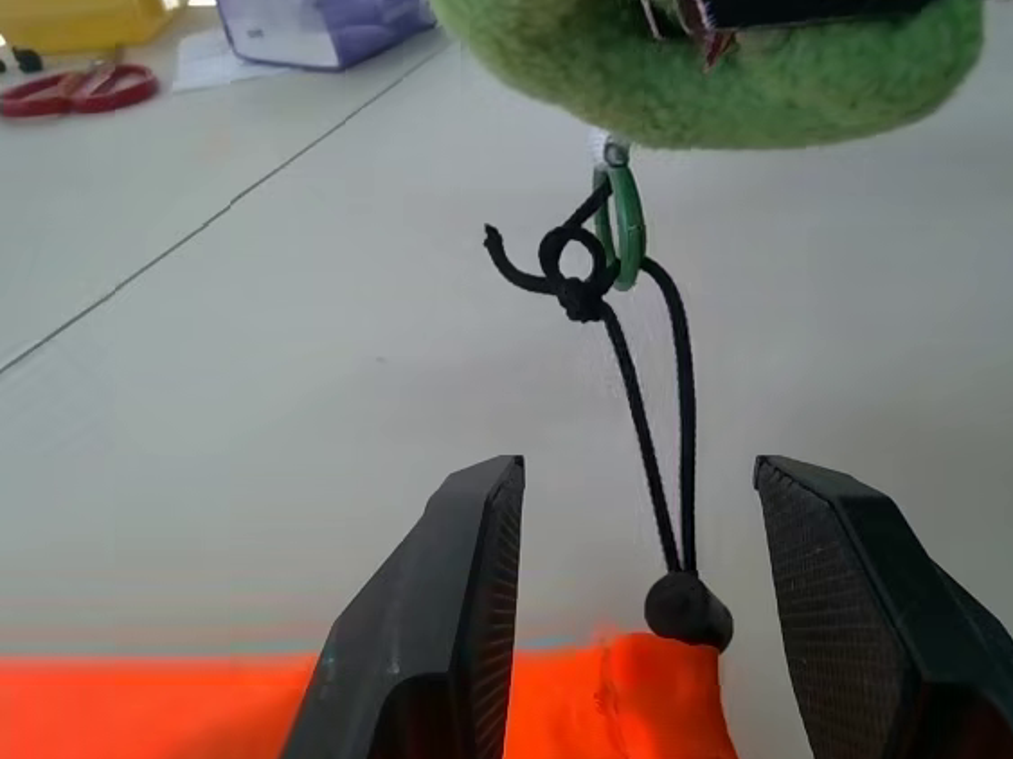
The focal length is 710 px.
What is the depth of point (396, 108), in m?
0.372
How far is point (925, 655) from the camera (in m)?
0.061
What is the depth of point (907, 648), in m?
0.062
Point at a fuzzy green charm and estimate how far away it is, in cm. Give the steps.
Location: (582, 53)
Endpoints: (493, 71), (968, 71)
Apparent size = 968 - 493 = 475 px
Actual size ≈ 5.6 cm
Depth = focal length * actual size / apparent size = 710 * 5.6 / 475 = 8.4 cm
